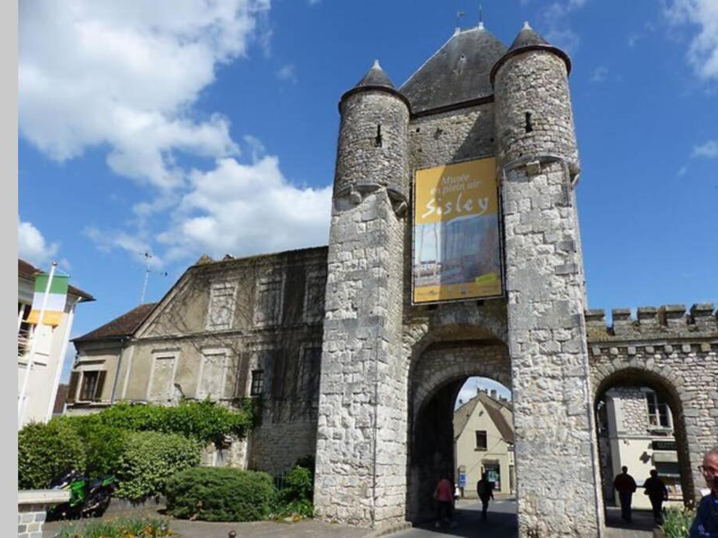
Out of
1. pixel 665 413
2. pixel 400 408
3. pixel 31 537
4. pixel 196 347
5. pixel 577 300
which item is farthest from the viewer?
pixel 665 413

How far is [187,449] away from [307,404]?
305cm

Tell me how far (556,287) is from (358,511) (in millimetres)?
5909

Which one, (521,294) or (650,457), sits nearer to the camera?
(521,294)

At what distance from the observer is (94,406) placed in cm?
1714

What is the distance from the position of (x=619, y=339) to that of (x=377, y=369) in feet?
17.6

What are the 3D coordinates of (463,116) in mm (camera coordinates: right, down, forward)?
(2762, -4055, 13957)

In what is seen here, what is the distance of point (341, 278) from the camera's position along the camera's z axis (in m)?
12.2

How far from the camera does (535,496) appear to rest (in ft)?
31.2

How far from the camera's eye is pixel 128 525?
7923 millimetres

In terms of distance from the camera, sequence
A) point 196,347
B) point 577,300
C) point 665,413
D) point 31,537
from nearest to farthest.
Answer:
point 31,537 → point 577,300 → point 196,347 → point 665,413

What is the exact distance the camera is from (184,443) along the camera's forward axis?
511 inches

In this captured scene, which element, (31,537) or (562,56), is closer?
(31,537)

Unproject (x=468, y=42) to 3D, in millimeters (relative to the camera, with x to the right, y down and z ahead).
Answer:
(3567, -7383, 17111)

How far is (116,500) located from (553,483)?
9.07 metres

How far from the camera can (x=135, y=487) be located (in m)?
11.6

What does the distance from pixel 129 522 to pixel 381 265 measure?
6.70 m

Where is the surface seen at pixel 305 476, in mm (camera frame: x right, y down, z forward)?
(-1145, 4462, 11403)

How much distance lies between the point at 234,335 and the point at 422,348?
6002 millimetres

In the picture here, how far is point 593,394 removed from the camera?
37.2 ft

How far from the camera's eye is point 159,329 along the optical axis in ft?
56.7

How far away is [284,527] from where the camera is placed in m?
9.82

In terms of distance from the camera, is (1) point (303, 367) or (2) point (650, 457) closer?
(1) point (303, 367)
